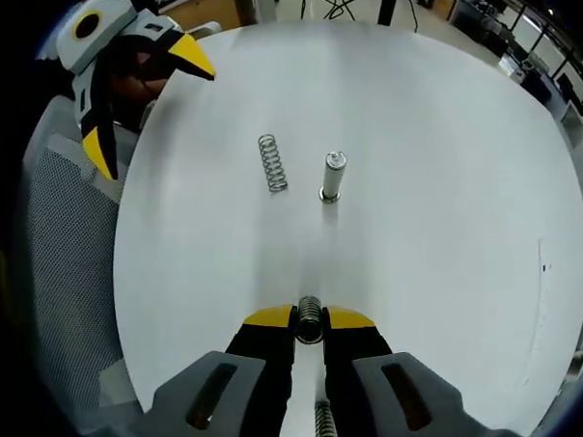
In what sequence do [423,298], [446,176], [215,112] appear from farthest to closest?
[215,112], [446,176], [423,298]

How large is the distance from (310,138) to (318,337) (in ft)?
0.524

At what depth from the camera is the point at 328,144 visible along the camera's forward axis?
174 millimetres

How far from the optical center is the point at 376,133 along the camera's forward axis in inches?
6.82

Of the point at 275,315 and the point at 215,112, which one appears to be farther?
the point at 215,112

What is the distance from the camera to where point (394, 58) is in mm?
205

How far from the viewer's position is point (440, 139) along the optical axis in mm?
166

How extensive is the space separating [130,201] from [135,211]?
20 mm

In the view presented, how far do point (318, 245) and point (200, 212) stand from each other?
0.106m

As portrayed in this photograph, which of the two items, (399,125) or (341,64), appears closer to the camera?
(399,125)

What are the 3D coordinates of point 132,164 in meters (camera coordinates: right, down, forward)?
(-0.207, -0.069, 0.199)

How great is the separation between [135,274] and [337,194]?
0.215 metres

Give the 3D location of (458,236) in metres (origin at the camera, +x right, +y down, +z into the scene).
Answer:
(0.153, 0.017, 0.141)

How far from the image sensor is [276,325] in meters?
0.085

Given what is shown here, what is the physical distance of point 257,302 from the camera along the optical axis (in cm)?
14.8

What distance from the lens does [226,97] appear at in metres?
0.204

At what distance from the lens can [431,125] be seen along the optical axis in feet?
0.562

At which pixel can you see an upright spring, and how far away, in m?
(309, 326), 0.099 m
